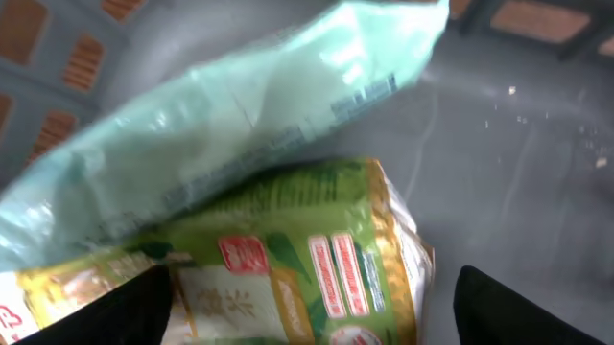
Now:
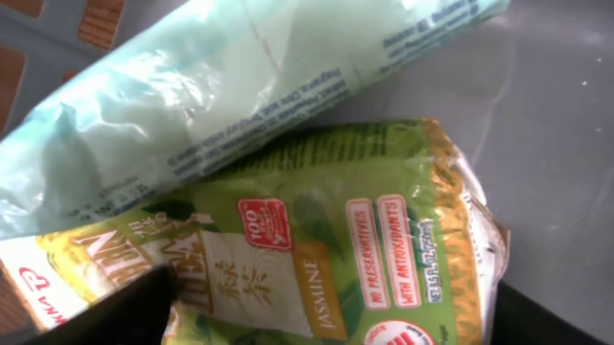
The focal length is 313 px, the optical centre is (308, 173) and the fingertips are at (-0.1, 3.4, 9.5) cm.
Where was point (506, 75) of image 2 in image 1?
[431, 119]
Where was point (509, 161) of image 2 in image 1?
[437, 185]
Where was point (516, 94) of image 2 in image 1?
[439, 134]
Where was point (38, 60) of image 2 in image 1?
[26, 103]
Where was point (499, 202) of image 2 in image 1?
[430, 216]
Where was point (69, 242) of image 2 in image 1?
[48, 280]
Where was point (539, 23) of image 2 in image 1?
[453, 80]
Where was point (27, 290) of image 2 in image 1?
[1, 327]
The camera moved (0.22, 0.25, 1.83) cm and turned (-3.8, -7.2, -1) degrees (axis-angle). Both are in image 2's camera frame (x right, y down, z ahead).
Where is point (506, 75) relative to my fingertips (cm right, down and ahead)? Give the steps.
In image 1: (431, 119)
Lens distortion: small
Corrected for the turn = (431, 119) rotated by (3.8, 7.2, 1) degrees = (482, 96)
Parallax in x = 482 − 506 = -24 px
Pixels from centre = 482 − 308 = 174 px
Depth = (focal length × move right − pixels from centre × move ahead) ÷ parallax = (313 × 0.22 − 174 × 1.83) ÷ (-24) = (68.86 − 318.42) ÷ (-24) = -249.56 ÷ (-24) = 10.4 cm
Right of the camera = (x − centre x) × depth ÷ focal length = (506 − 308) × 10.4 ÷ 313 = 6.6 cm
Down from the camera = (y − centre y) × depth ÷ focal length = (75 − 173) × 10.4 ÷ 313 = -3.3 cm
From the fingertips = (right, down, depth) − fingertips = (6.6, -3.3, 10.4) − (-0.1, 3.4, 9.5) = (6.7, -6.7, 0.9) cm
Between the fingers? no
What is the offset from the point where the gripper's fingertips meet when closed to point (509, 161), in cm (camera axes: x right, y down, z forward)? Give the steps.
In image 1: (437, 185)
Lens distortion: small, but the shift is too small to rely on once the turn is undone
Estimated depth ≈ 10.2 cm
Right of the camera ≈ 6.7 cm
Down from the camera ≈ -0.4 cm
From the fingertips = (right, down, depth) − fingertips = (6.7, -0.4, 10.2) − (-0.1, 3.4, 9.5) = (6.8, -3.8, 0.7) cm
Between the fingers? no
